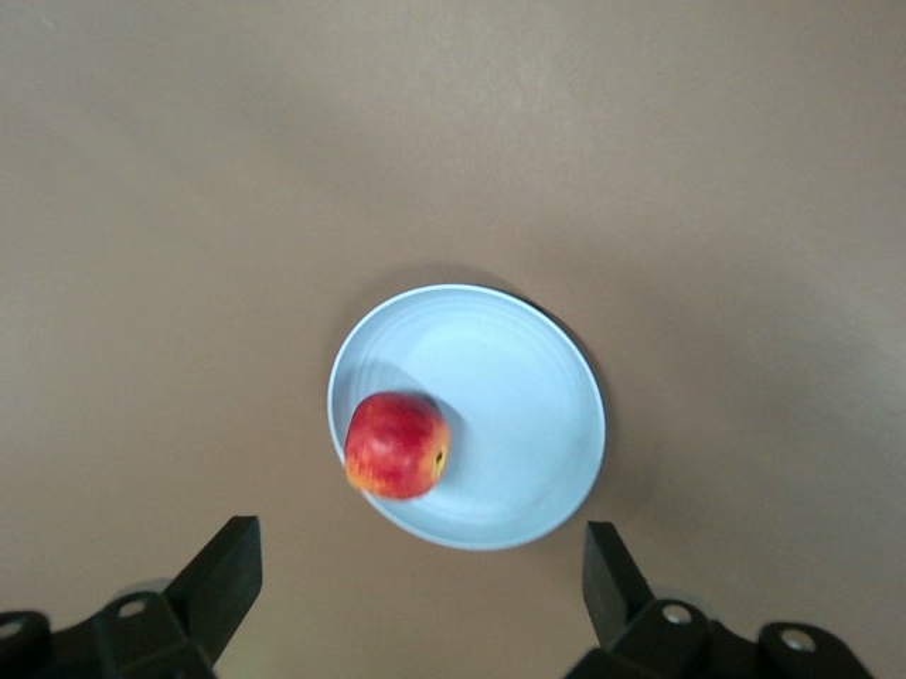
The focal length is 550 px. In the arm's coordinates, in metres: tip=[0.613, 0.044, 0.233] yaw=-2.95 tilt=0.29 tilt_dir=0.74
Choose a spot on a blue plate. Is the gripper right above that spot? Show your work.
Blue plate: at (511, 382)
Where the gripper would land: (523, 360)
Error right in the picture ≈ -0.008 m
Error up in the picture ≈ -0.017 m
Picture right, in the arm's axes = (cos(yaw), sin(yaw)) = (cos(-2.95), sin(-2.95)) = (-0.982, -0.190)
Picture up, in the arm's axes = (-sin(yaw), cos(yaw)) = (0.190, -0.982)
Move = error right × picture right + error up × picture up = -0.008 × (-0.982, -0.190) + (-0.017) × (0.190, -0.982) = (0.005, 0.018) m
Goal = tip + move = (0.613, 0.044) + (0.005, 0.018) = (0.618, 0.062) m
Length of the move = √(0.005² + 0.018²) = 0.019 m
Lined up (within 0.02 m)? 0.019 < 0.02, so yes
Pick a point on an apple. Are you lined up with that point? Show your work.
Apple: at (398, 439)
Where the gripper would land: (523, 360)
Error right in the picture ≈ -0.072 m
Error up in the picture ≈ -0.040 m
Picture right, in the arm's axes = (cos(yaw), sin(yaw)) = (cos(-2.95), sin(-2.95)) = (-0.982, -0.190)
Picture up, in the arm's axes = (-sin(yaw), cos(yaw)) = (0.190, -0.982)
Move = error right × picture right + error up × picture up = -0.072 × (-0.982, -0.190) + (-0.040) × (0.190, -0.982) = (0.063, 0.053) m
Goal = tip + move = (0.613, 0.044) + (0.063, 0.053) = (0.676, 0.097) m
Length of the move = √(0.063² + 0.053²) = 0.082 m
Lined up (within 0.02 m)? 0.082 ≥ 0.02, so no
